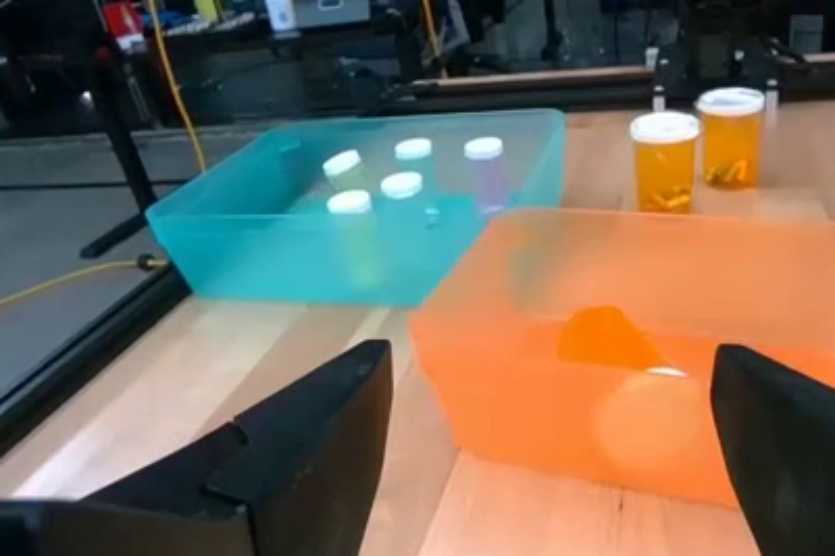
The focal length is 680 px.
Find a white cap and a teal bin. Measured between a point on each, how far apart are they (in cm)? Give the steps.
White cap: pixel (663, 128), depth ~ 46.3 cm
Teal bin: pixel (261, 246), depth ~ 42.9 cm
Offset across the image ~ 27.7 cm
Depth offset = 46.3 - 42.9 = 3.4 cm
Total distance = sqrt(offset across the image**2 + depth offset**2) = sqrt(27.7**2 + 3.4**2) = 27.9 cm
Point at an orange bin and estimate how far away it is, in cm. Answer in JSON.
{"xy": [527, 367], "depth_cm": 25.8}
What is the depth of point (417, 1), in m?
2.152
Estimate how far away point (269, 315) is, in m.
0.444
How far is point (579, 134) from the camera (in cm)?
66.4
